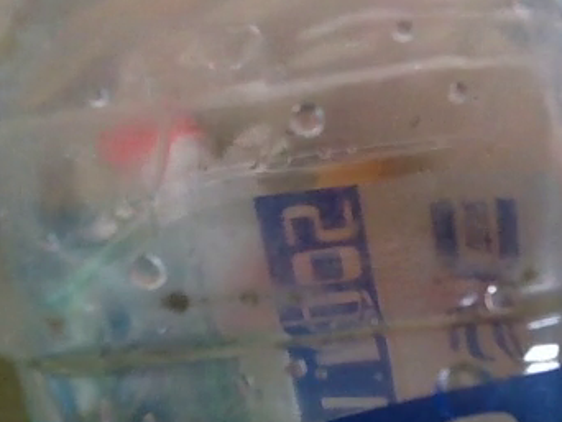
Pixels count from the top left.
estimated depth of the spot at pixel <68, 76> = 177 millimetres.
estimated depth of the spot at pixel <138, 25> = 176 millimetres.
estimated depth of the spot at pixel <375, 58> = 174 millimetres.
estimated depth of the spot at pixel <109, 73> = 177 millimetres.
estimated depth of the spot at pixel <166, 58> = 177 millimetres.
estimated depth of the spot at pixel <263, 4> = 177 millimetres.
